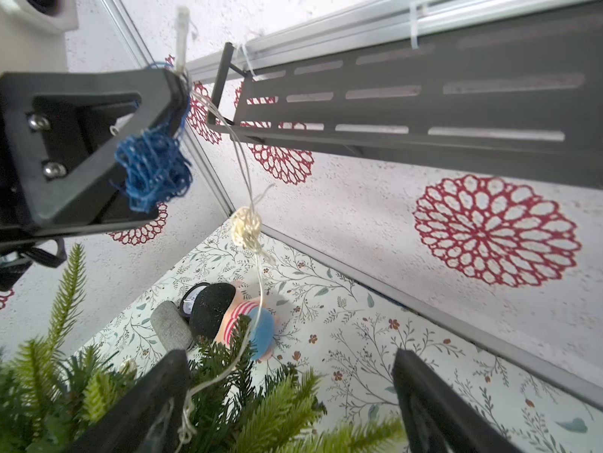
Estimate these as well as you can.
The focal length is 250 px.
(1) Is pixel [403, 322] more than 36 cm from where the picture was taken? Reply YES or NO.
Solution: YES
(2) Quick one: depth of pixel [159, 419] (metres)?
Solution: 0.079 m
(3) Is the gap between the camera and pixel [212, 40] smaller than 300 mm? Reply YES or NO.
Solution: NO
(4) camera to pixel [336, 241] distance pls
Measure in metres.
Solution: 0.582 m
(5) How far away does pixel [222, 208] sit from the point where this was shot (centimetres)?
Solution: 91.0 cm
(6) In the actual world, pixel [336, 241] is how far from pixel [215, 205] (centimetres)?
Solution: 50.9 cm
